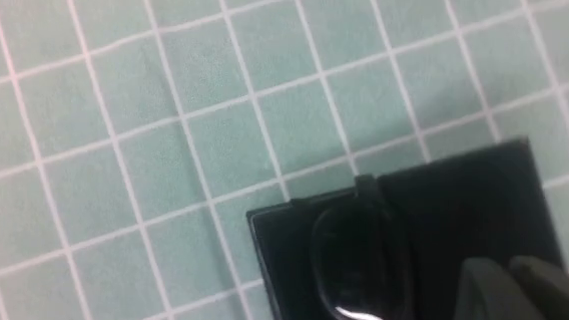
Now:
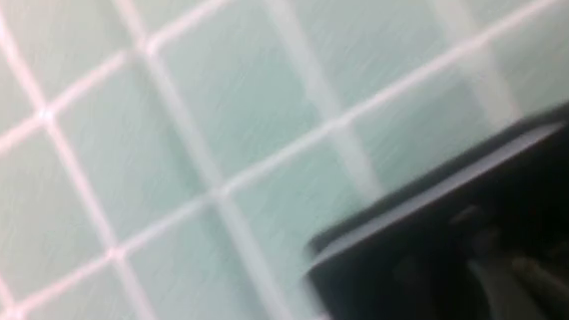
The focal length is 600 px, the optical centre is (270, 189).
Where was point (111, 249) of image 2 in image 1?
[138, 224]
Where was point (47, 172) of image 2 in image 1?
[109, 172]
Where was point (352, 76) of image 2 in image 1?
[294, 156]
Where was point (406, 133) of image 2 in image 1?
[316, 191]
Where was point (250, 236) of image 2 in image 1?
[223, 230]
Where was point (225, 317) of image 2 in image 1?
[199, 274]
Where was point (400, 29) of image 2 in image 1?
[322, 138]
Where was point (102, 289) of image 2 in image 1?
[127, 246]
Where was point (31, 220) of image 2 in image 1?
[92, 198]
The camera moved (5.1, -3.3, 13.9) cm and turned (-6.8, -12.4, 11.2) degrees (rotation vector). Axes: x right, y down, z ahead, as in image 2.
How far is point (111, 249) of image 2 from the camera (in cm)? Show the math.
In image 1: (138, 224)
Lens distortion: small
Without the rotation = (138, 224) rotated by (6.8, 12.4, -11.2) degrees = (272, 165)
Parallax in x = 272 - 111 = 161 px
Pixels from centre = 272 - 270 = 2 px
Depth = (focal length · move right - pixels from centre · move ahead) / parallax = (600 · 5.1 - 2 · 13.9) / 161 = (3060 - 27.8) / 161 = 3032.2 / 161 = 18.8 cm
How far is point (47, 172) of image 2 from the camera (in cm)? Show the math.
In image 1: (109, 172)
Lens distortion: small
Without the rotation = (109, 172) rotated by (6.8, 12.4, -11.2) degrees = (234, 121)
Parallax in x = 234 - 47 = 187 px
Pixels from centre = 234 - 270 = -36 px
Depth = (focal length · move right - pixels from centre · move ahead) / parallax = (600 · 5.1 - (-36) · 13.9) / 187 = (3060 - (-500.4)) / 187 = 3560.4 / 187 = 19.0 cm
